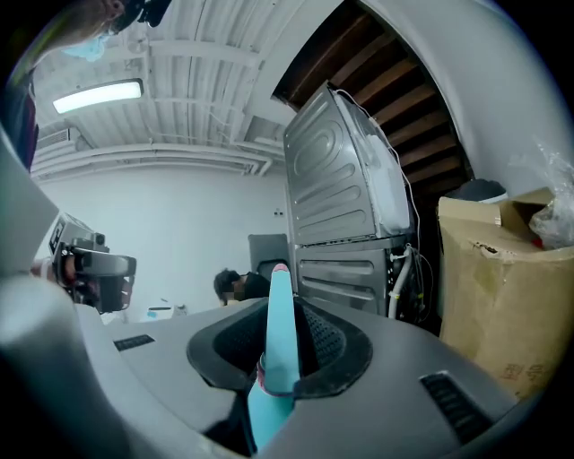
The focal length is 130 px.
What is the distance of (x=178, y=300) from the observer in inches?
54.91

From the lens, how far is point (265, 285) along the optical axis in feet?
3.878

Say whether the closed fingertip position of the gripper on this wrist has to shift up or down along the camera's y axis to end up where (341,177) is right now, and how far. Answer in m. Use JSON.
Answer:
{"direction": "up", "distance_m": 0.262}

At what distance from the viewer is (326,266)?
582 millimetres

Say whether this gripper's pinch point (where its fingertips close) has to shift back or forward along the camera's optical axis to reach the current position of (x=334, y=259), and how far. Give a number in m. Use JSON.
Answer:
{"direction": "forward", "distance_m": 0.437}

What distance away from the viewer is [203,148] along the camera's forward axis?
1476 millimetres

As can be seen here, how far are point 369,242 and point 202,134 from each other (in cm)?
236.0

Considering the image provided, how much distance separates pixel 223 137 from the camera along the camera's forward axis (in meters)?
1.710

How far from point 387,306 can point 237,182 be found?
234.4cm

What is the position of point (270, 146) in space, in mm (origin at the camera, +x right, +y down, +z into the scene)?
(-229, -1162, 1728)

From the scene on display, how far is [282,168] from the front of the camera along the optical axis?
8.498 ft

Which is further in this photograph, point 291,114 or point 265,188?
point 265,188

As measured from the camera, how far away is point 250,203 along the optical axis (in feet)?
7.061

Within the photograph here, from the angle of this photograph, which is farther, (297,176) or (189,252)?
(189,252)

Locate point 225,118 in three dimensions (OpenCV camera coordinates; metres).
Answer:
(-0.795, -1.438, 1.389)

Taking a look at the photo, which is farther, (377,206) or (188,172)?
(188,172)

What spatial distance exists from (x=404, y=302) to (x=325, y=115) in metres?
0.871

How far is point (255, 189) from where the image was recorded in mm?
2241

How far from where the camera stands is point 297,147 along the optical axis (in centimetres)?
72.9

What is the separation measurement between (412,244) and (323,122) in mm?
708

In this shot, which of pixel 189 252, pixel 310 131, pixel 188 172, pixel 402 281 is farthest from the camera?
pixel 188 172

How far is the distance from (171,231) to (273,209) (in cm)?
160.0

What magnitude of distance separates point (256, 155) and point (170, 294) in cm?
227.2

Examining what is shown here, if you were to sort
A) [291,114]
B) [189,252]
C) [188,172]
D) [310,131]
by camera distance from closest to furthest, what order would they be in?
[310,131], [291,114], [189,252], [188,172]

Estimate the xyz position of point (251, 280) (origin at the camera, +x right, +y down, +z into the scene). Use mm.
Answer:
(-317, 460, 1161)

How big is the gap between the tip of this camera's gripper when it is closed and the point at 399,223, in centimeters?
50.5

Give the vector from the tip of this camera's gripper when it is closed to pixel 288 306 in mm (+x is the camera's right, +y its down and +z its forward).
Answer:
(8, -1, -22)
